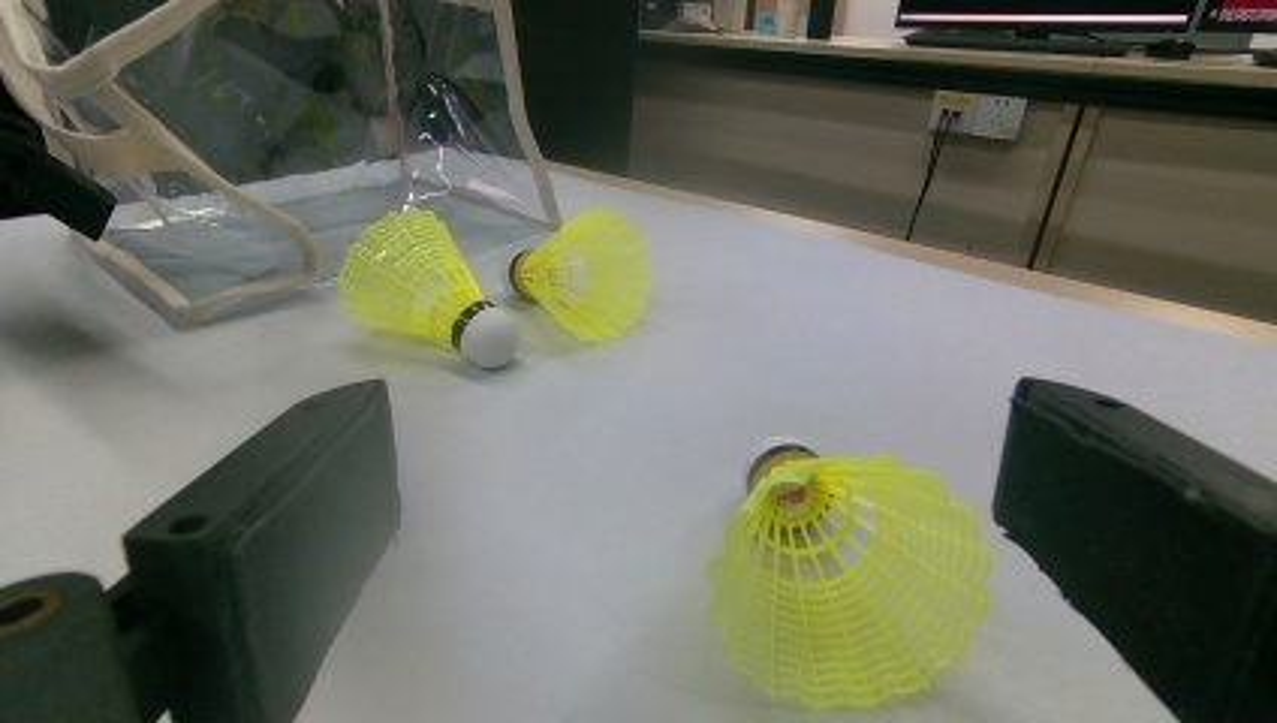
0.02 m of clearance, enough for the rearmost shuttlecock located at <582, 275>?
No.

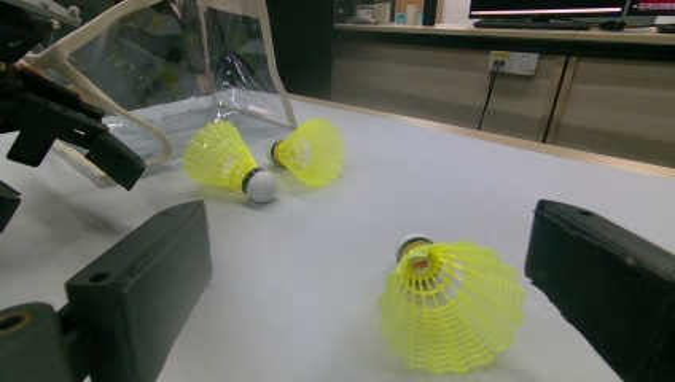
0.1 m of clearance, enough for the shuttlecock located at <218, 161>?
Yes.

